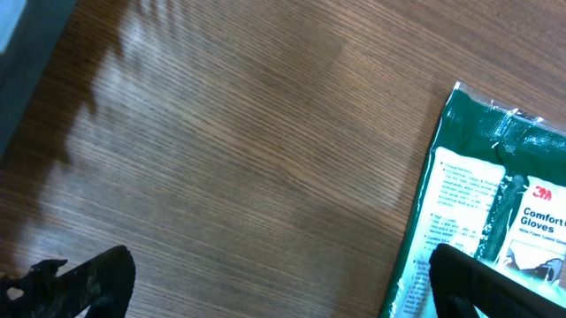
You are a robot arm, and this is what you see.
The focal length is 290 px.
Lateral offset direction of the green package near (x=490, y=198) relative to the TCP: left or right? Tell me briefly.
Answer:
To reach the green package near (x=490, y=198), the hand has to go right.
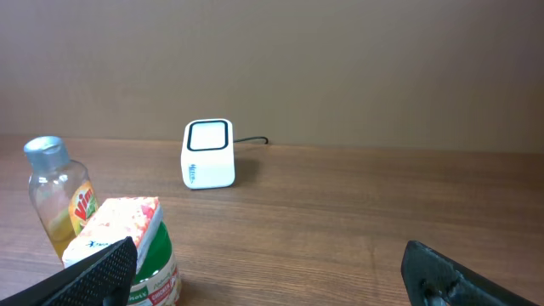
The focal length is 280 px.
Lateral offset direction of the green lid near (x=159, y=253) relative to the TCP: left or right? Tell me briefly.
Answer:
To reach the green lid near (x=159, y=253), the hand has to go left.
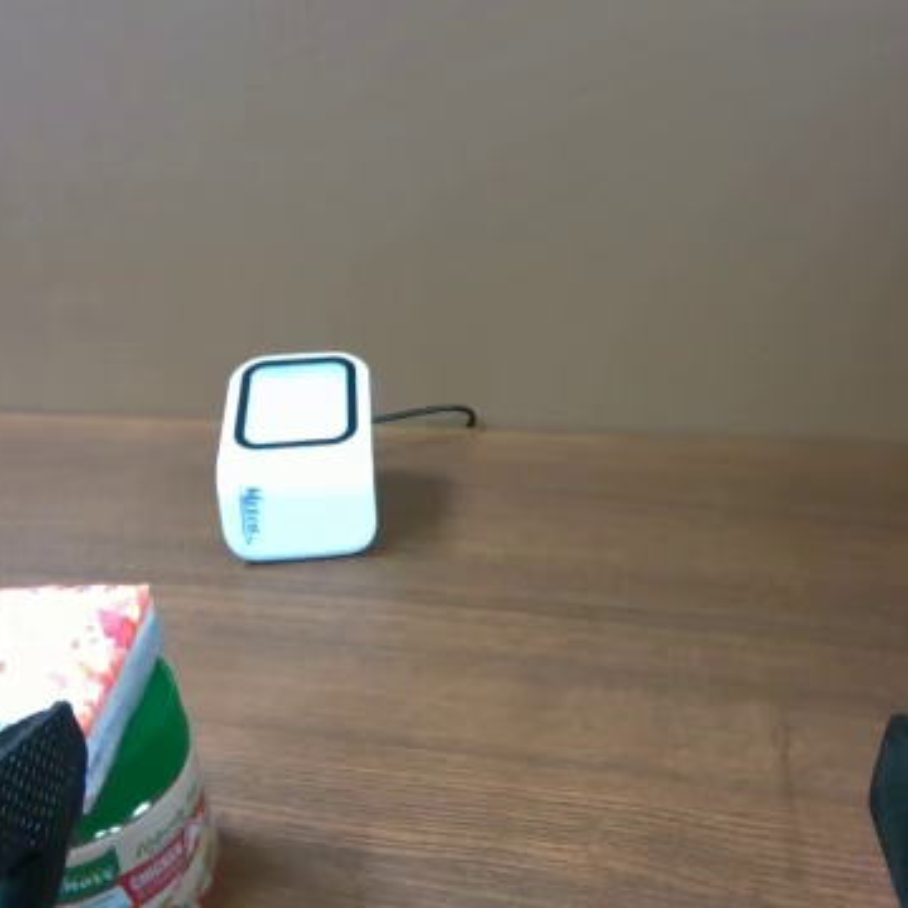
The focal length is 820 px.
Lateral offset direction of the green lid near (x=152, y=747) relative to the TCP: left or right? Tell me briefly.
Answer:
To reach the green lid near (x=152, y=747), the hand has to go left.
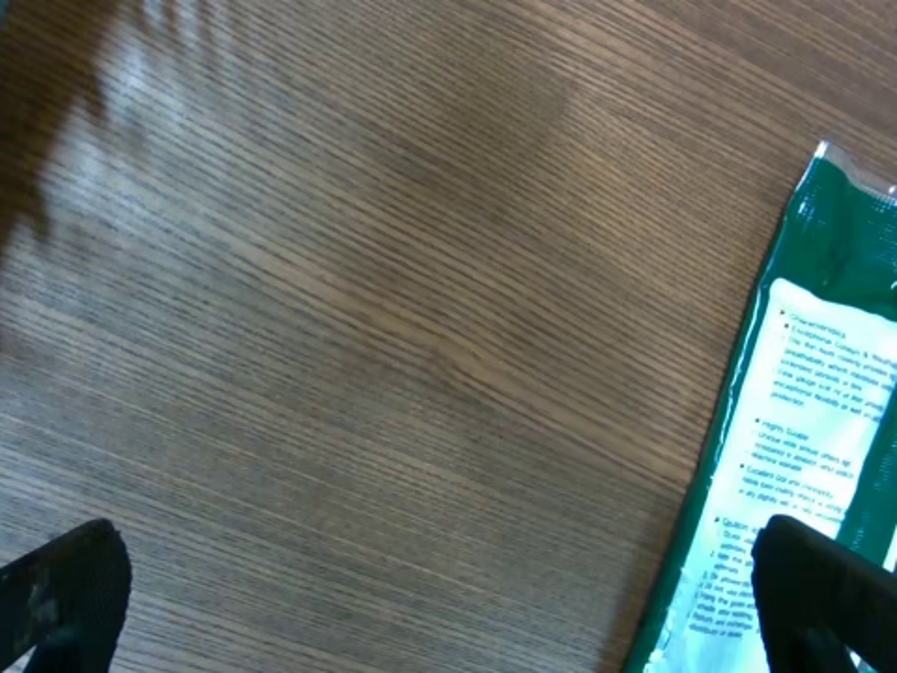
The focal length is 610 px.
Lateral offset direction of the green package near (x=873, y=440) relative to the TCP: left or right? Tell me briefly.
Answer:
To reach the green package near (x=873, y=440), the hand has to go right.
